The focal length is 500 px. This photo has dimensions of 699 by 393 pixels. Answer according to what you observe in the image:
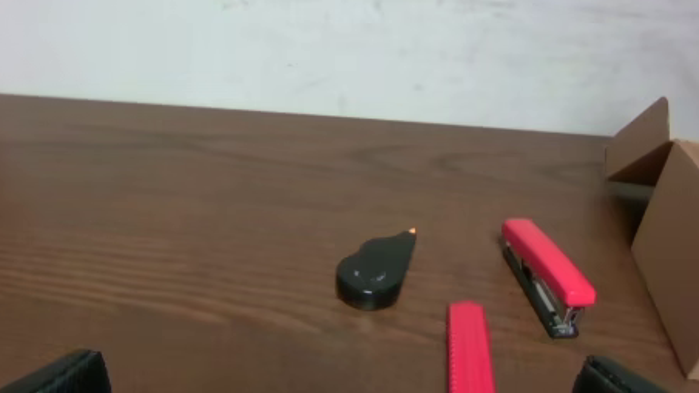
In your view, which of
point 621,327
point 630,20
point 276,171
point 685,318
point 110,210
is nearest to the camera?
point 685,318

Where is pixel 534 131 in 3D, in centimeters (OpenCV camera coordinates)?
(22.1, -7.7, 60.4)

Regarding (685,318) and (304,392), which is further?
(685,318)

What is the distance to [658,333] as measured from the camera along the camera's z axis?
1.093 ft

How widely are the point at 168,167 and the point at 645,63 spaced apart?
0.518 metres

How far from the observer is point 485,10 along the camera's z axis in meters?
0.534

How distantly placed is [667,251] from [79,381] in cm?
37.1

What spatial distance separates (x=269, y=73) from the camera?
0.592 meters

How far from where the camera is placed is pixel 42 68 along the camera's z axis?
0.614 meters

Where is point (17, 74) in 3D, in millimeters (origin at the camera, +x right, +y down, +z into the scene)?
(-420, -154, 621)

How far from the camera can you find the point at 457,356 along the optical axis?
290 mm

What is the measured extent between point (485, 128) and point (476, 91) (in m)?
0.049

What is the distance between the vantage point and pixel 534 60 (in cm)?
55.9

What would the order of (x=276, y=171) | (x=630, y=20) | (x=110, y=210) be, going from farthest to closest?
(x=630, y=20) → (x=276, y=171) → (x=110, y=210)

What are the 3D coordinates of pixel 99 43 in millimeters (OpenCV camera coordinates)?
(-299, -183, 590)

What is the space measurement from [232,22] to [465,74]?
270mm

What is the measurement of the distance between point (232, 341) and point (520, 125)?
43.9cm

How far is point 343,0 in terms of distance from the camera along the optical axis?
0.542 meters

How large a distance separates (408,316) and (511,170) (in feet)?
0.811

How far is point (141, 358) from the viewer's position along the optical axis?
29.6 centimetres

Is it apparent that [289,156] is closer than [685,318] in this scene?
No

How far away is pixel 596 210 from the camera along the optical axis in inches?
18.20
